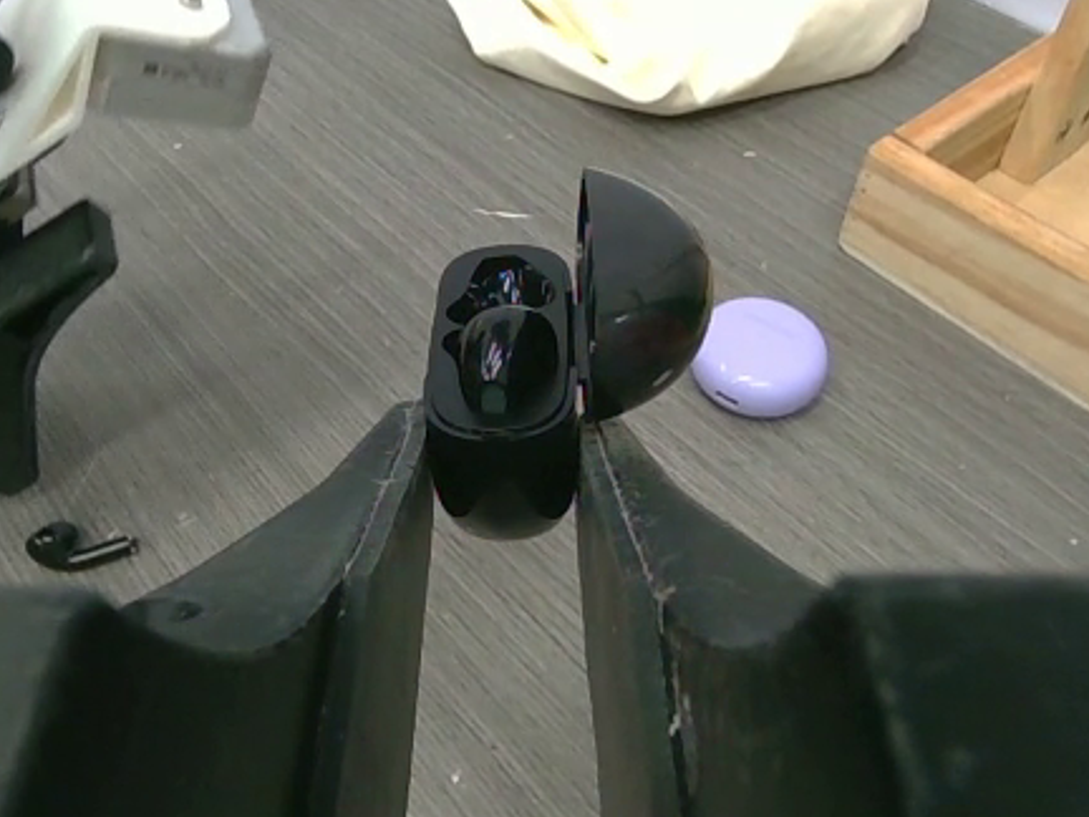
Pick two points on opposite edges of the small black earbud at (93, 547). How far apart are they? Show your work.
Real span ≈ 3.4 cm
Endpoints: (26, 547), (137, 547)
Span in the image = 137 - 26 = 111 px
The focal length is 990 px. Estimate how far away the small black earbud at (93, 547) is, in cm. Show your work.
Depth = focal length × real span / span in the image = 990 × 3.4 / 111 = 30.3 cm
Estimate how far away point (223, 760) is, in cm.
5.2
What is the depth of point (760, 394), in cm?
34.1
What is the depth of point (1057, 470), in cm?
33.8
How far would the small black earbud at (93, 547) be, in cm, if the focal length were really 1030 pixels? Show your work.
Depth = focal length × real span / span in the image = 1030 × 3.4 / 111 = 31.5 cm
